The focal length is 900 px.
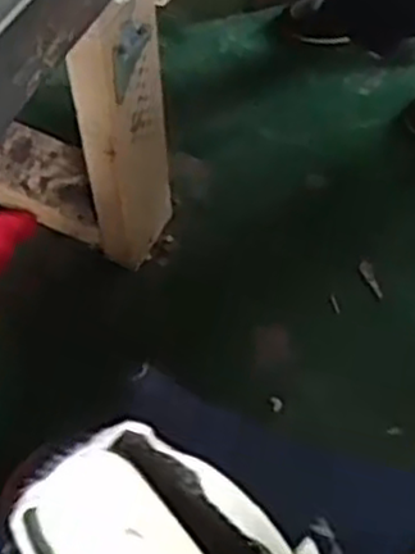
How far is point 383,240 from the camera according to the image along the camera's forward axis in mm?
1190

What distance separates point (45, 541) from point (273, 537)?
0.354 ft

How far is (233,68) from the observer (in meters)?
1.316

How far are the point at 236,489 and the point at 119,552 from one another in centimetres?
6.4

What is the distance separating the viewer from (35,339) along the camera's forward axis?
1.129m

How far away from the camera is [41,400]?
1.127m

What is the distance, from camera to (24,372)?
3.688 ft

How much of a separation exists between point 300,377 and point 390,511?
2.143 ft

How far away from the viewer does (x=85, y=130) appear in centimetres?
87.7

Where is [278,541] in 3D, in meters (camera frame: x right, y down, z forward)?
(0.032, 0.119, 0.443)

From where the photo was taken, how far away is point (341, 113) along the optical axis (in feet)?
4.189

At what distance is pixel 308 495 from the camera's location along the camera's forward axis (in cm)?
47.6

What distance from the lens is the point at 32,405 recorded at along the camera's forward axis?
112.4 centimetres

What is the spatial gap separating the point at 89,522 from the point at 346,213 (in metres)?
0.848

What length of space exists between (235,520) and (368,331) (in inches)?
28.74

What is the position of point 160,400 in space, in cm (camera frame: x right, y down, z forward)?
(-2.7, 6.8, 52.6)

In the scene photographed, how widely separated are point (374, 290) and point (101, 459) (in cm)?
78.0

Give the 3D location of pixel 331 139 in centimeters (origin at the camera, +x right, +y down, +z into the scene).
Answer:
(17.2, -19.2, 124.7)
